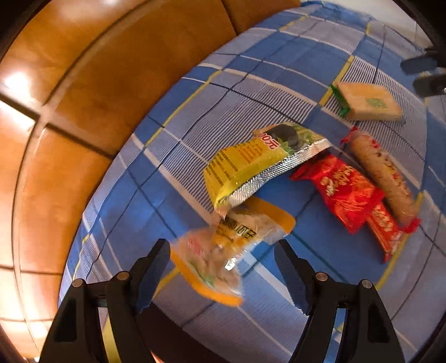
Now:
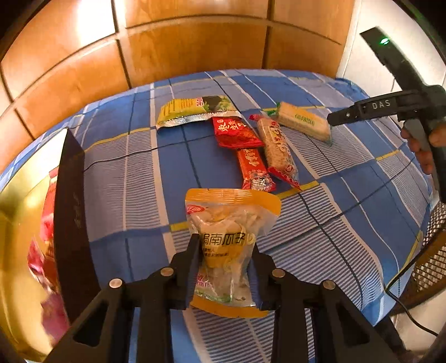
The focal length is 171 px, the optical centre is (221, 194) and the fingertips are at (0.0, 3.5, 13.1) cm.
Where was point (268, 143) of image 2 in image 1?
[388, 187]
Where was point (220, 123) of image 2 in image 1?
[320, 178]
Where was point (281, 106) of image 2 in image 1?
[343, 94]
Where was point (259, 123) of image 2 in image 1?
[359, 151]
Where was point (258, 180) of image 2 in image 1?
[397, 247]
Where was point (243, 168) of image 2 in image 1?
[382, 241]
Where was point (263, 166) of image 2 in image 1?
[397, 225]
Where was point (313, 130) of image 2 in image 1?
[390, 115]
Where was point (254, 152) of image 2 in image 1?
[381, 209]
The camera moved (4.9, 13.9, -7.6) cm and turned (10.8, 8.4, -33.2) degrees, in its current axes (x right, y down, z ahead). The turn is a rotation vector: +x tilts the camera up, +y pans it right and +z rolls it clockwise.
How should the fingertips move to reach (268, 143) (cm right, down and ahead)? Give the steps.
Match in image 1: (388, 187)
Lens distortion: too large to triangulate
Depth ≈ 17.5 cm
Right of the camera ≈ 5.0 cm
Down from the camera ≈ -5.6 cm
Offset = (right, down, depth) - fingertips = (5.0, -5.6, 17.5) - (0.0, 3.5, 13.1) = (5.0, -9.1, 4.4) cm
Between the fingers? no
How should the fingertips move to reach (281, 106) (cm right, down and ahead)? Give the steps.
Match in image 1: (343, 94)
Lens distortion: too large to triangulate
Depth ≈ 23.1 cm
Right of the camera ≈ 9.3 cm
Down from the camera ≈ -13.7 cm
Offset = (right, down, depth) - fingertips = (9.3, -13.7, 23.1) - (0.0, 3.5, 13.1) = (9.3, -17.2, 10.0) cm
Between the fingers? no
